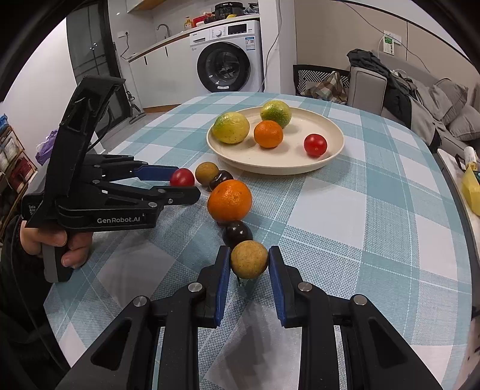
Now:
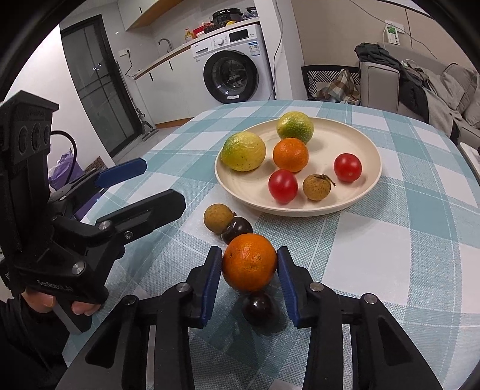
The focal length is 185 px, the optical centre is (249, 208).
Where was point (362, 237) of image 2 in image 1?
[322, 195]
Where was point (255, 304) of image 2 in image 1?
[232, 228]
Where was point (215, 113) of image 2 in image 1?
[206, 99]
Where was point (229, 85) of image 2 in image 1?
[221, 75]
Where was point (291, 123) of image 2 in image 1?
[272, 109]
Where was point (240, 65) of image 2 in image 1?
[234, 58]
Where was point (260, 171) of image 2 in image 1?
[243, 144]
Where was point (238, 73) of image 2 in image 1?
[231, 65]
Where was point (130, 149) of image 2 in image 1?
[116, 131]
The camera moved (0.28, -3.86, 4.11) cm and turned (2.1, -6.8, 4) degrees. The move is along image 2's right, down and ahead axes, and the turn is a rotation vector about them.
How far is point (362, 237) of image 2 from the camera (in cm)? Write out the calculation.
Same point in image 1: (322, 195)
Lens distortion: too large to triangulate
Depth by eye ≈ 13.7 cm
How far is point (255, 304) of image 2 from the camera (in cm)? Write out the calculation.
Same point in image 1: (232, 228)
Lens distortion: too large to triangulate
Depth by eye ≈ 10.2 cm
